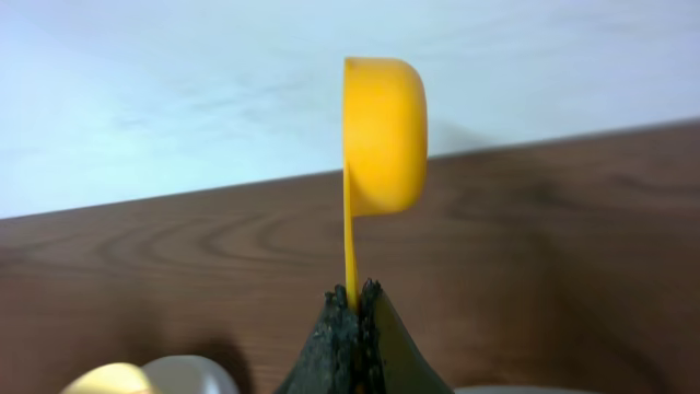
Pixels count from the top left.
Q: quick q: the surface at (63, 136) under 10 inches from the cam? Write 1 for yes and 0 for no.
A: 0
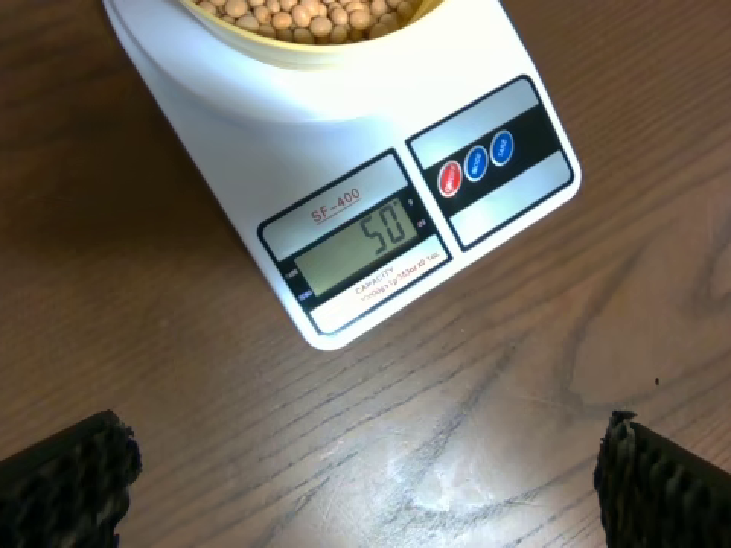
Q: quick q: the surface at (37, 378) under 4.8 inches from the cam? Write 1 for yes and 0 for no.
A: 0
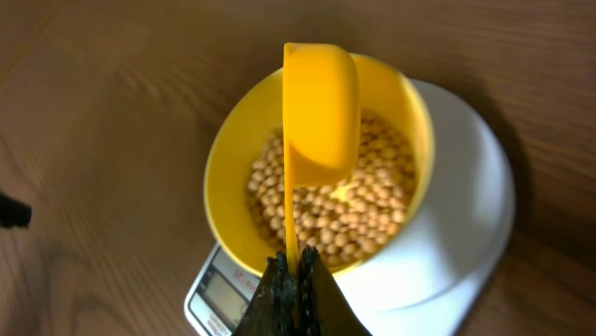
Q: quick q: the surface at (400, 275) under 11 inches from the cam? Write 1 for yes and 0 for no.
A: 1
